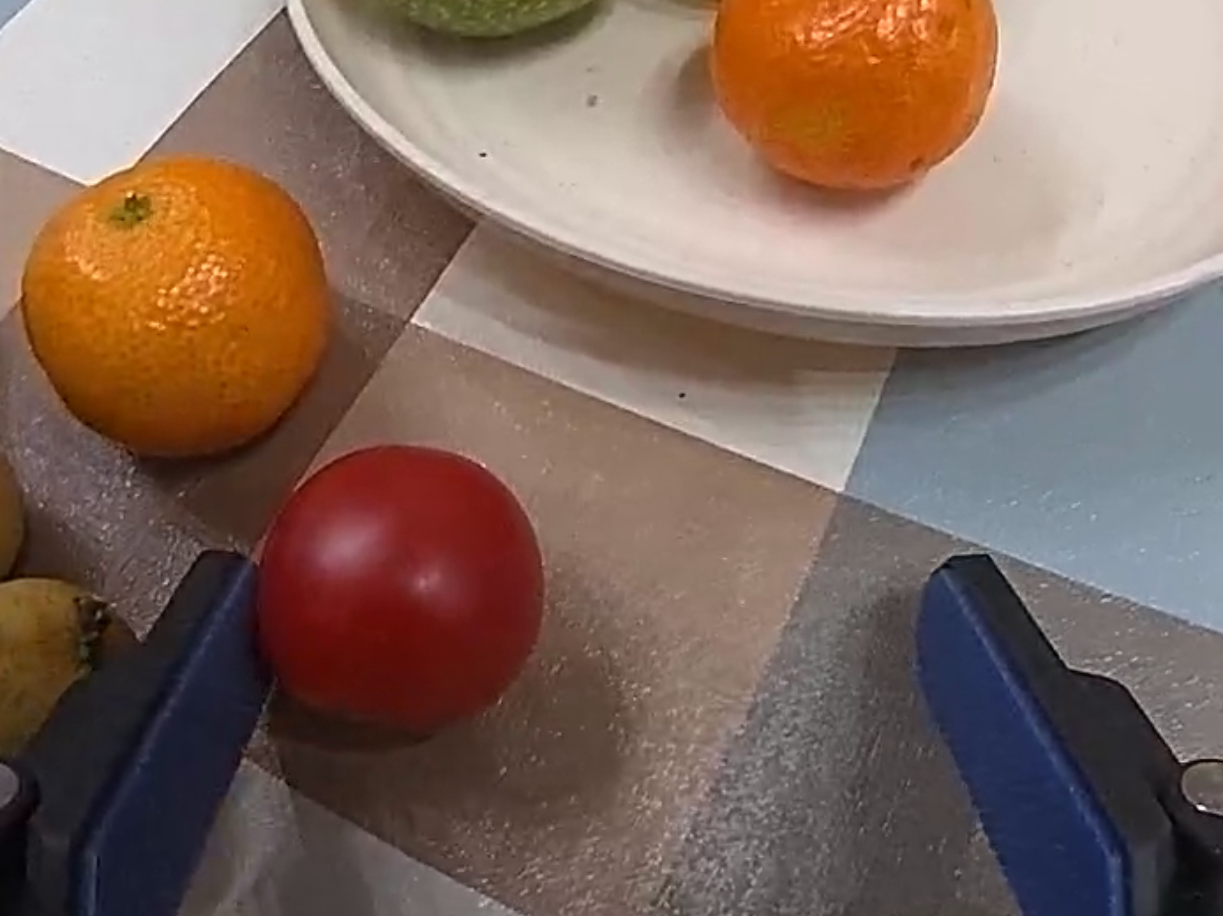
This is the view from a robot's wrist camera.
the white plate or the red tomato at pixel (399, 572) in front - The red tomato.
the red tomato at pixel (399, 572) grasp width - 0.029 m.
